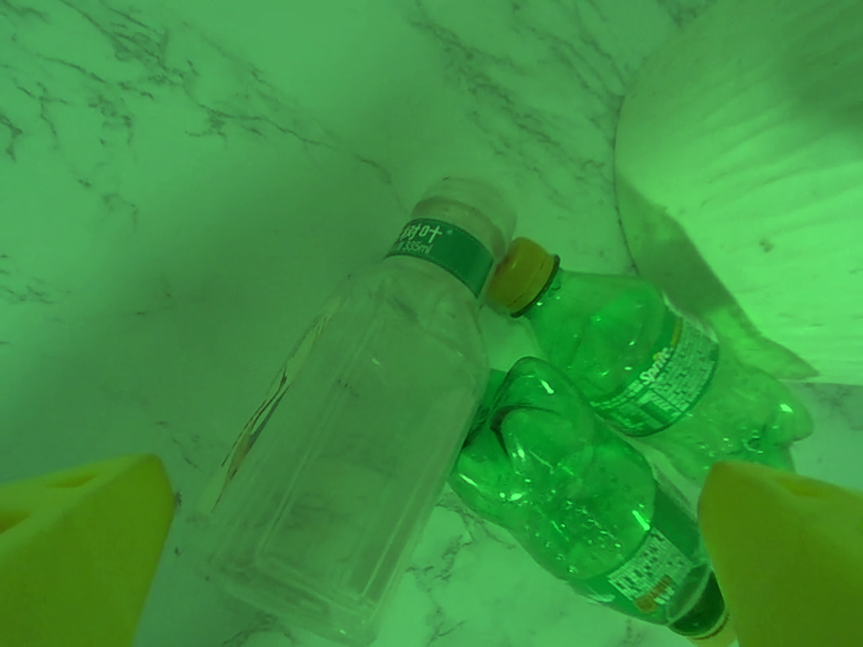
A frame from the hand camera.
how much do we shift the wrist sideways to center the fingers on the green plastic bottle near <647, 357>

8.3 centimetres to the right.

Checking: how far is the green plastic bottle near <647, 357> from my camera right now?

20.6 centimetres.

